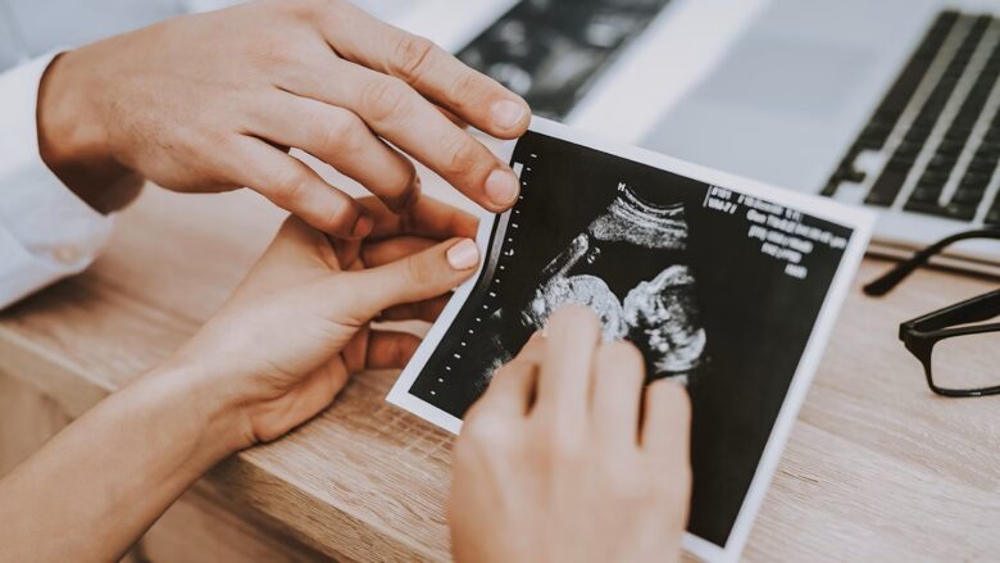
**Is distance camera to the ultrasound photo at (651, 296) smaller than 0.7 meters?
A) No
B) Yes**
B)

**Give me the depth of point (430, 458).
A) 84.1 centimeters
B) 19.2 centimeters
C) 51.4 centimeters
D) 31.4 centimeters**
D)

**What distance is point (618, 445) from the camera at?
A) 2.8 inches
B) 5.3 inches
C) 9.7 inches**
C)

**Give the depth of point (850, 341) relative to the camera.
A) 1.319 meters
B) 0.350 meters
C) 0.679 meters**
B)

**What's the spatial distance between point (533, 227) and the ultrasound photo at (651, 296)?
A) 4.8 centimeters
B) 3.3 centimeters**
A)

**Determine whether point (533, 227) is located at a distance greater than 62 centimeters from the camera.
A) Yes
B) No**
B)

